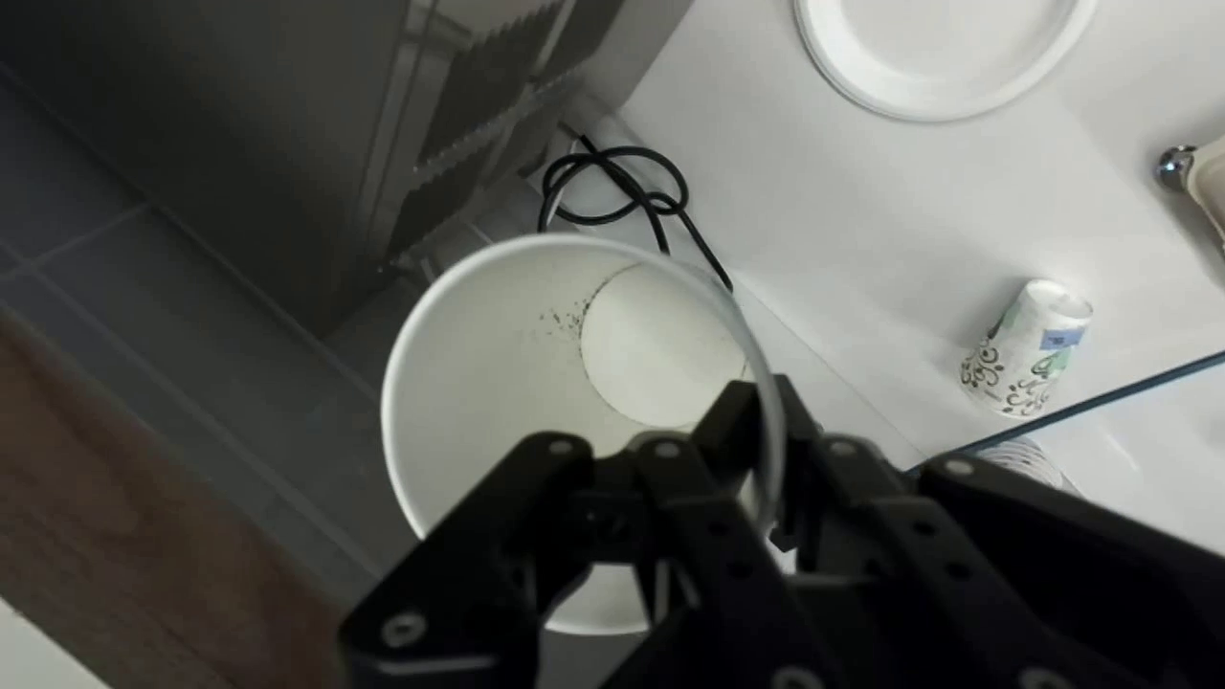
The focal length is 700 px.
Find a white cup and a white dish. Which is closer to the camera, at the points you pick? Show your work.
White cup: pixel (571, 338), depth ~ 22.2 cm
White dish: pixel (929, 60), depth ~ 59.1 cm
Depths: 22.2 < 59.1
Closer: white cup
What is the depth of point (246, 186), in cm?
43.0
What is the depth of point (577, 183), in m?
0.765
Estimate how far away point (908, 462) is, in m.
0.879
